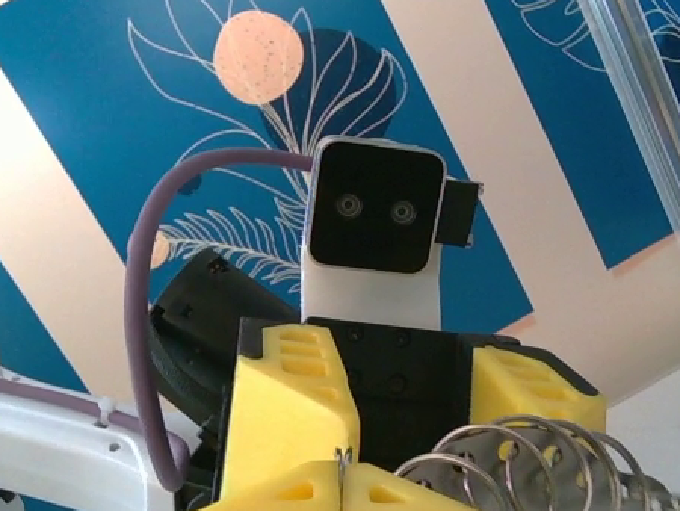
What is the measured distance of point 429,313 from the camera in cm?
20.5

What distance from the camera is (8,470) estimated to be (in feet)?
1.077

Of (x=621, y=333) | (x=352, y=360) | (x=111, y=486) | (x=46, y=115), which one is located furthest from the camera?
(x=621, y=333)

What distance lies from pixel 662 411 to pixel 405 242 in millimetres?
603

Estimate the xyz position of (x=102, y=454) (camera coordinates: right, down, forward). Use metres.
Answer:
(-0.125, 0.105, 0.307)

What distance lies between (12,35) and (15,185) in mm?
164

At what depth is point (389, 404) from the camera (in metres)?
0.191

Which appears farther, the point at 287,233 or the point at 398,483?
the point at 287,233

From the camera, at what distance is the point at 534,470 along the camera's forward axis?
4.79 inches

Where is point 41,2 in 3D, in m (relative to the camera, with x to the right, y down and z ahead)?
(-0.328, -0.278, 0.656)

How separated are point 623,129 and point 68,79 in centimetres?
66.0

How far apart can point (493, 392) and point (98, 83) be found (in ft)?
2.117

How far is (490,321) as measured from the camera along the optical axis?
2.480ft

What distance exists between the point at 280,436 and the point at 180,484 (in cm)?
18.7

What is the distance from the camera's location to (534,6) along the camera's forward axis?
0.709 m

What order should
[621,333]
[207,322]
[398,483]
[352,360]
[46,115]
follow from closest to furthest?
[398,483] → [352,360] → [207,322] → [46,115] → [621,333]

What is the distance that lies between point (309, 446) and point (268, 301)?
0.178 m

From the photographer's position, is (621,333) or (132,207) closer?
(132,207)

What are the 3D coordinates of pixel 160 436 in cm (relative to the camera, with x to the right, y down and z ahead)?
(-8.3, 8.4, 27.0)

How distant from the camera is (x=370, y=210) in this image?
0.652 feet

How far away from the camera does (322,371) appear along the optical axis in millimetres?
141

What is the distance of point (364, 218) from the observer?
0.654ft
